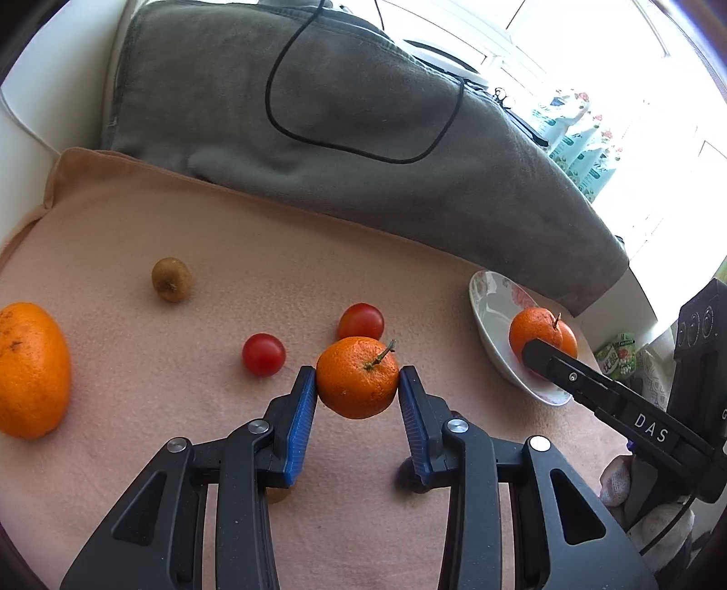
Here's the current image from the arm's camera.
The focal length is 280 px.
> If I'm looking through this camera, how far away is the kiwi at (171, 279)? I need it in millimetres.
142 millimetres
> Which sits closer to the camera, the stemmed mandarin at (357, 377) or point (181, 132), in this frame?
The stemmed mandarin at (357, 377)
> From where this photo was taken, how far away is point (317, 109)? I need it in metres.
0.191 metres
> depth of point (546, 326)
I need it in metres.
0.148 metres
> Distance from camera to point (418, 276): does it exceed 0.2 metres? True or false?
True
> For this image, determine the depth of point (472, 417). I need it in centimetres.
19.4 centimetres
